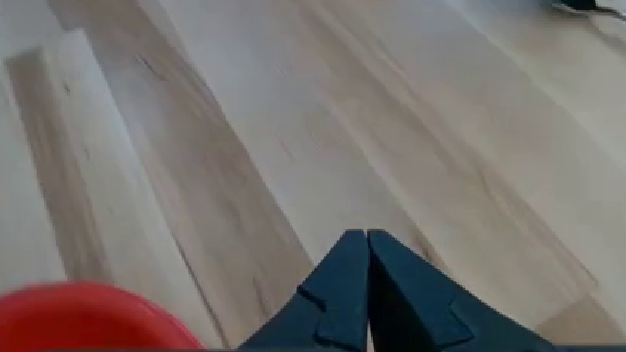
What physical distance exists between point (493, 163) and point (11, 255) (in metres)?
0.206

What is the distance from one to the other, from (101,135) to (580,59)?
0.233 m

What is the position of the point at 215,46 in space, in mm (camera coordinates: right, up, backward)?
(-51, 68, -252)

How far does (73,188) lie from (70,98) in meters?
0.054

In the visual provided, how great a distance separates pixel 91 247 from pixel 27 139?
7.2 centimetres

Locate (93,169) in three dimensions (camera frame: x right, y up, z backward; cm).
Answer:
(-9.9, 0.3, -21.9)

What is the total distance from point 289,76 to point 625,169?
0.156m

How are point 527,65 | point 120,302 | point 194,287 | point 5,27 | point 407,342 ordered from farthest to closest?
point 5,27, point 527,65, point 194,287, point 120,302, point 407,342

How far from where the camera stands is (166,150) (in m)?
0.221

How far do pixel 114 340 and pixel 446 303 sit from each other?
0.133 m

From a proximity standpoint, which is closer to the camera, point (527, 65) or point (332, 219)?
point (332, 219)

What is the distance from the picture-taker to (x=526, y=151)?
0.205 metres

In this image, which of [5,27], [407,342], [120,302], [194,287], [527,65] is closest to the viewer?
[407,342]

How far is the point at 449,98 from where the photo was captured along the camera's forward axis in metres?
0.223

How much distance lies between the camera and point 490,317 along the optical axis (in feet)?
0.216

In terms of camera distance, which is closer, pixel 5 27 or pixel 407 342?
pixel 407 342

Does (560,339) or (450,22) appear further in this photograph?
(450,22)

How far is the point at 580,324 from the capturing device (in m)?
0.168

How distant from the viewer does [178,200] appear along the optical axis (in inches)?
8.18

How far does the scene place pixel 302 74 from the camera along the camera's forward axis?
238 mm

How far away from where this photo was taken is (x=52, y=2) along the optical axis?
28.0cm

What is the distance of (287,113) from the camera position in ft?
0.743

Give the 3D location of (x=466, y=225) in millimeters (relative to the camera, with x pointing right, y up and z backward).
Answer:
(62, -20, -191)
